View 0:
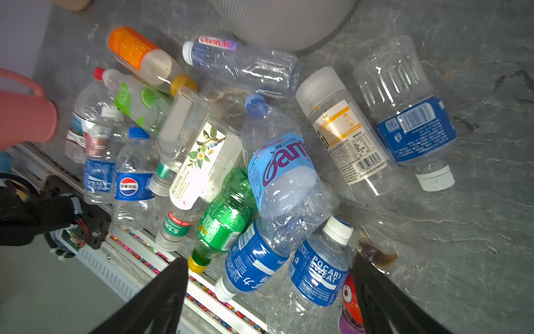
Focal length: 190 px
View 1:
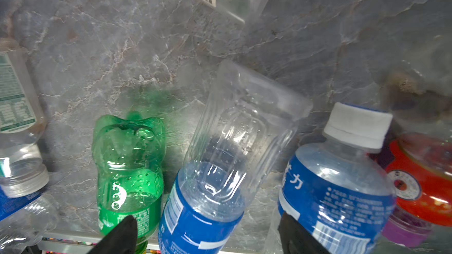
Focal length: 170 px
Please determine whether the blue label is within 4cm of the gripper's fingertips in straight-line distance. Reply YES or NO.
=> NO
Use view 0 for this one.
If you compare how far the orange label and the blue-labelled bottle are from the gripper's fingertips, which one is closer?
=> the blue-labelled bottle
